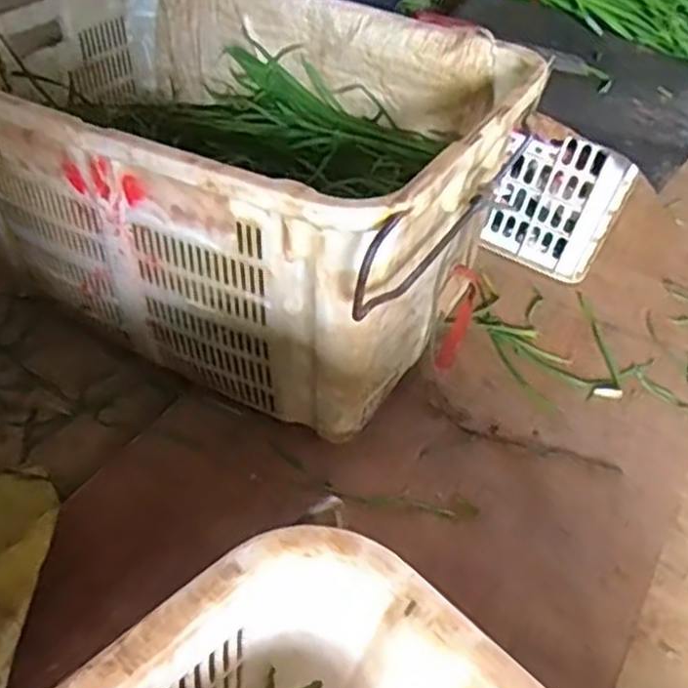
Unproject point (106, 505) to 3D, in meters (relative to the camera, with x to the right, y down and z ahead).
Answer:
(-0.272, 0.185, 0.840)

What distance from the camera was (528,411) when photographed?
102.7cm

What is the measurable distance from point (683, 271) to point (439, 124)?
1.854ft

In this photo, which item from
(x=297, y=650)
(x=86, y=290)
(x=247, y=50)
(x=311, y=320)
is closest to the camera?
(x=297, y=650)

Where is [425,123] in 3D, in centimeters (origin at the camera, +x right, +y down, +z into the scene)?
(11.2, -30.4, 104.3)

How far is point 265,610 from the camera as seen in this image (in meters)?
0.446

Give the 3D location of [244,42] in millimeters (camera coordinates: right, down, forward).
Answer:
(-146, -442, 1099)

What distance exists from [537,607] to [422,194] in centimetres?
47.7

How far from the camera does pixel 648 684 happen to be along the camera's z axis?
78.4cm

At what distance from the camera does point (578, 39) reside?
1239mm

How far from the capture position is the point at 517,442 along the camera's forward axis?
0.986m

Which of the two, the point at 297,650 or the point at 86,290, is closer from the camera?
the point at 297,650

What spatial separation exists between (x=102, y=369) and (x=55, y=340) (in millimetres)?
80

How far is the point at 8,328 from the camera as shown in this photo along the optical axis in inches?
41.51

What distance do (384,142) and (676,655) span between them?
72.2 centimetres

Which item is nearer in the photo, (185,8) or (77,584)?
(77,584)

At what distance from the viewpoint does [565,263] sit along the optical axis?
1240 mm

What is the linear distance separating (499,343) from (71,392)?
24.12 inches

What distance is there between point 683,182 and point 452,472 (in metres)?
0.935

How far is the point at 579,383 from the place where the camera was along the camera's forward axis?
108.7 cm

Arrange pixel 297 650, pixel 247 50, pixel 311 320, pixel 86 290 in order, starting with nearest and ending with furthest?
pixel 297 650
pixel 311 320
pixel 86 290
pixel 247 50

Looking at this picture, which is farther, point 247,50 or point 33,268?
point 247,50

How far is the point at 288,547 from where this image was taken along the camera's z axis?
1.418ft
